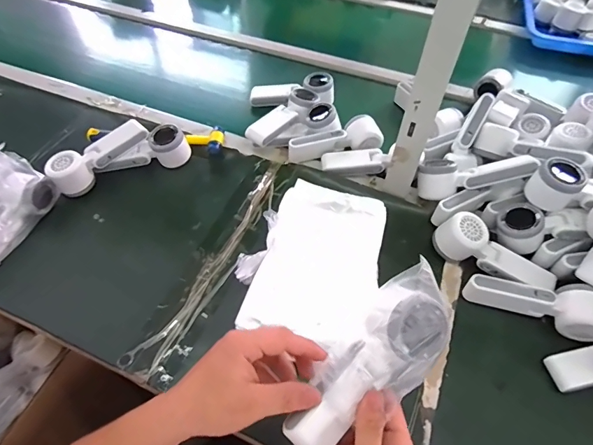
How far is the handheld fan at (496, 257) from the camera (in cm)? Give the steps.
Edges: (454, 215), (552, 290)
Physical span ~ 17.2 cm
Apparent span = sqrt((552 - 454)**2 + (290 - 215)**2) = 123 px
Focal length ~ 400 px
Distance from the camera = focal length * physical span / apparent span = 400 * 17.2 / 123 = 55.9 cm
